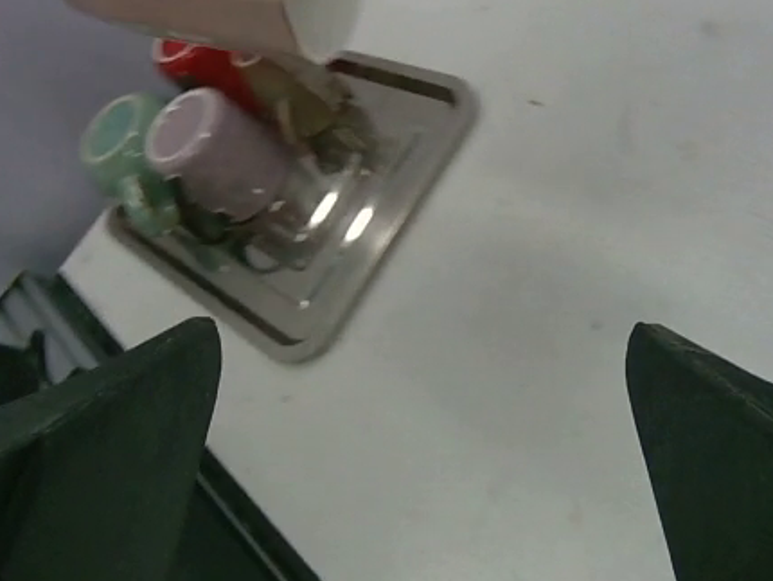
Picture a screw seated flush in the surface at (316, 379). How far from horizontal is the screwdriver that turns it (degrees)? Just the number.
90
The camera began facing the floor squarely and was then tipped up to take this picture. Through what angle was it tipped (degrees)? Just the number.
41
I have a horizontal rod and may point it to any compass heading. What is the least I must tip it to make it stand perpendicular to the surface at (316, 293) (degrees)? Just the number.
90
